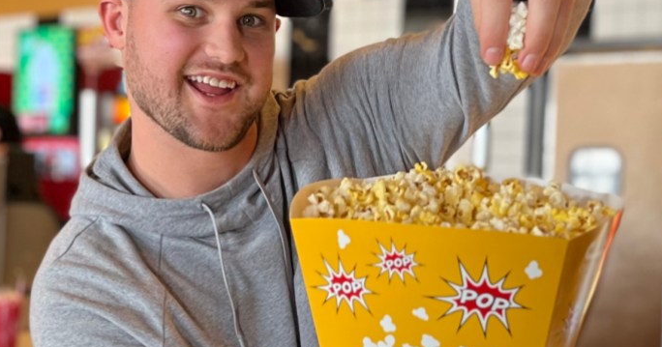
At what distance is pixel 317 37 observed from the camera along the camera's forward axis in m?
5.78

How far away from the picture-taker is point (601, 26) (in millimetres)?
4718

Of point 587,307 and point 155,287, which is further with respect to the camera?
point 155,287

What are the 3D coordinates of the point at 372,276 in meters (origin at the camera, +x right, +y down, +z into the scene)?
(0.03, 0.09, 0.83)

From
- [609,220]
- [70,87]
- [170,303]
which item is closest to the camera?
[609,220]

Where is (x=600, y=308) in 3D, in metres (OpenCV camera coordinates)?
(1.12, 0.57, 4.10)

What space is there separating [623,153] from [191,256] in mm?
3160

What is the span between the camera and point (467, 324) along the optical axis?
0.80 metres

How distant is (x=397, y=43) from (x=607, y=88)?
3.01 metres

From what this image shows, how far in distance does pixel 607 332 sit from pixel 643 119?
90 cm

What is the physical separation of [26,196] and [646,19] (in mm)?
2965

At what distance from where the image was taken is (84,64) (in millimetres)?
6340

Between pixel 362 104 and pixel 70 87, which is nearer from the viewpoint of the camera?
pixel 362 104

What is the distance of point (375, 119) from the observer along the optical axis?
1320mm

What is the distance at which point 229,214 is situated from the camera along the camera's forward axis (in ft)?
4.06

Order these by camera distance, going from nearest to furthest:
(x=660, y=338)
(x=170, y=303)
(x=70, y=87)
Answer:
1. (x=170, y=303)
2. (x=660, y=338)
3. (x=70, y=87)

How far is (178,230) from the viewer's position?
124cm

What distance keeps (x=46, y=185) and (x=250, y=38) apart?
187 inches

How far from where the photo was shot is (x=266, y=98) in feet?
4.08

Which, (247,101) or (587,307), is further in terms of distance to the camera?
(247,101)

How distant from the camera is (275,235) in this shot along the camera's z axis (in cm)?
123

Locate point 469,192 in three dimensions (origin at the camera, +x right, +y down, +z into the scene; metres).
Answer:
(0.13, 0.02, 0.90)

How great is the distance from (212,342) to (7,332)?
196cm
